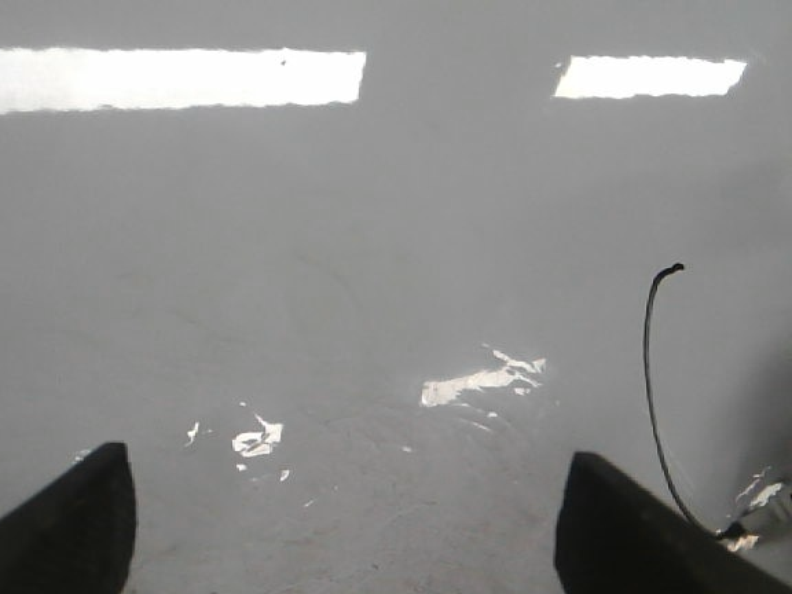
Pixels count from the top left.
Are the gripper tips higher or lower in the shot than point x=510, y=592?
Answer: higher
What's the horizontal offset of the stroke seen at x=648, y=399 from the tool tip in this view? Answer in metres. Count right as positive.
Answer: 0.119
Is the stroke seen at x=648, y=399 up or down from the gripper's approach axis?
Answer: down
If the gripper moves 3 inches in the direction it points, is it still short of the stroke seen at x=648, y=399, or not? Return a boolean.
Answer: true
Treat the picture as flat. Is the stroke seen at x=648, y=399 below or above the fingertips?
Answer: above
